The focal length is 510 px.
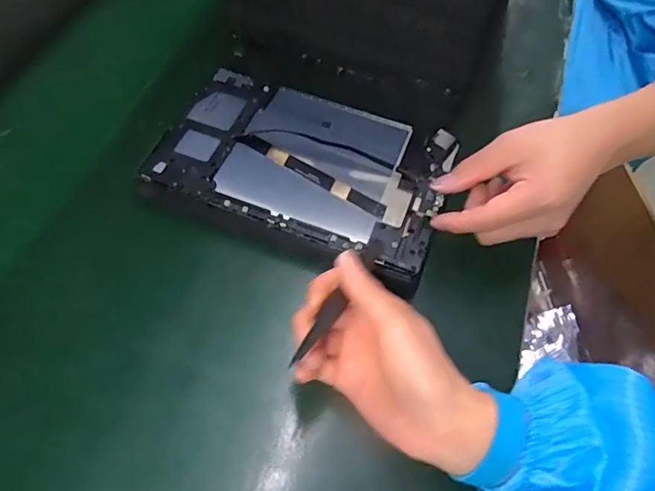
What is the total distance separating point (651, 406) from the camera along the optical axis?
0.288 m

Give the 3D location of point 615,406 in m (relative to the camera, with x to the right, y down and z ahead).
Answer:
(0.163, 0.091, 0.284)

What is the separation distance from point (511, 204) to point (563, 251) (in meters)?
0.567

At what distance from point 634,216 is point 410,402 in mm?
551

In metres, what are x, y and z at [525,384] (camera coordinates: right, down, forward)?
(0.127, 0.089, 0.322)

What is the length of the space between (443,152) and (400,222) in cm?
8.2

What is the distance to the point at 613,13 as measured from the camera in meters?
0.770

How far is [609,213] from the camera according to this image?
0.705 m

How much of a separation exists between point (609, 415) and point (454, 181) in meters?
0.185

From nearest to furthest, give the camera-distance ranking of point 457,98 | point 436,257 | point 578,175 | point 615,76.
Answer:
point 578,175
point 436,257
point 457,98
point 615,76

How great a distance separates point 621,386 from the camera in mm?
293

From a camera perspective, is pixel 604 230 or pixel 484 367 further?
pixel 604 230

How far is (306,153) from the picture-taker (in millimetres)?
443

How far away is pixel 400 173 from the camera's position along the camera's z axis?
0.426 metres

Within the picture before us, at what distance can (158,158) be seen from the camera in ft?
1.397

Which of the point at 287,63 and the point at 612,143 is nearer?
the point at 612,143

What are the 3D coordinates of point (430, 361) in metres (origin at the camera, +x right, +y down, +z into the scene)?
(0.058, 0.065, 0.283)

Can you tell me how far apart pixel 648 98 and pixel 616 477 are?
0.899ft

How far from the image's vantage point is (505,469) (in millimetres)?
293

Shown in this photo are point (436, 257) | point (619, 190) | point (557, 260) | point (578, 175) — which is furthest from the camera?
point (557, 260)

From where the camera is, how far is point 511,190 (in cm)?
35.3

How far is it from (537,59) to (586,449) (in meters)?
0.429

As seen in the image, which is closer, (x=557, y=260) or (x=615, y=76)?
(x=615, y=76)
